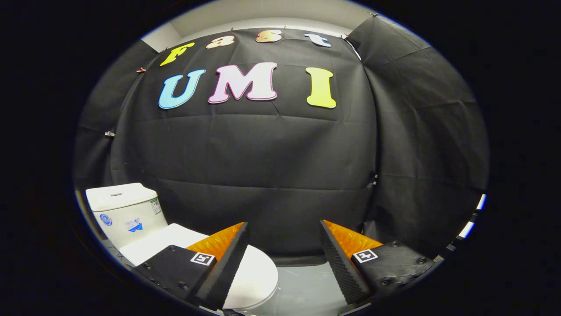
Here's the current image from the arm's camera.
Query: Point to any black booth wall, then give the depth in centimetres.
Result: <262, 175>, 65.5 centimetres
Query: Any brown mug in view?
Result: no
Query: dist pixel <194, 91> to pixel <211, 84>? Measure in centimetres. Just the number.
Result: 10.7
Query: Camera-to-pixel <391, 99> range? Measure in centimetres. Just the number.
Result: 55.0
